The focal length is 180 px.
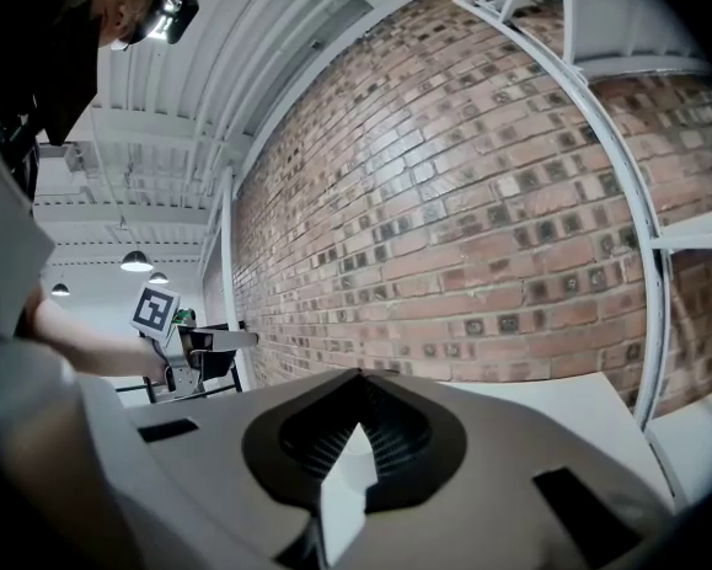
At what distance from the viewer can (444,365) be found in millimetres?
456

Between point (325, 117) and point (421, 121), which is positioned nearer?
point (421, 121)

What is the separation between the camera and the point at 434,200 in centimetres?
44.3

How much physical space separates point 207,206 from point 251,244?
2166 millimetres

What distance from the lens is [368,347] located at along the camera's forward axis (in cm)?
63.1

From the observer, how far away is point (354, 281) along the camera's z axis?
653 mm

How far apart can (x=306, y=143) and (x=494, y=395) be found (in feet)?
4.096

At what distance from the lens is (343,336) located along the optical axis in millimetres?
710

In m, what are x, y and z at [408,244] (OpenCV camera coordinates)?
(0.150, -0.115, 0.506)

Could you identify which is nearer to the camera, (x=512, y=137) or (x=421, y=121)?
(x=512, y=137)

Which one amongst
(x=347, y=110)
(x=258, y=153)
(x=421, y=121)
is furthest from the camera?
(x=258, y=153)

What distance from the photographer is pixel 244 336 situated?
0.886 feet

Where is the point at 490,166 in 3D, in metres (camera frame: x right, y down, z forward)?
(0.320, -0.280, 0.336)

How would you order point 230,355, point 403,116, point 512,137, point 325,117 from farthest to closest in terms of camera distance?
1. point 325,117
2. point 403,116
3. point 512,137
4. point 230,355

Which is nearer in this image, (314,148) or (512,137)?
(512,137)

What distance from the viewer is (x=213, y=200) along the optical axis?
223.3cm

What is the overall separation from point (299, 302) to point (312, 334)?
0.578 ft

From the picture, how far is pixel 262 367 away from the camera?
56.46 inches

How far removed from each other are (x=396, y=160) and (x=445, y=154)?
0.157 m

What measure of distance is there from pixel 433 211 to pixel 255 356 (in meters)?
1.789

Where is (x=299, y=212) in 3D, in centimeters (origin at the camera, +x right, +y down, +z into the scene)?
(-28.4, -36.1, 87.1)

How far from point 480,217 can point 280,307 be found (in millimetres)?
1055

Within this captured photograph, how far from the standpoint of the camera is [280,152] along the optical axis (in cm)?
101.9
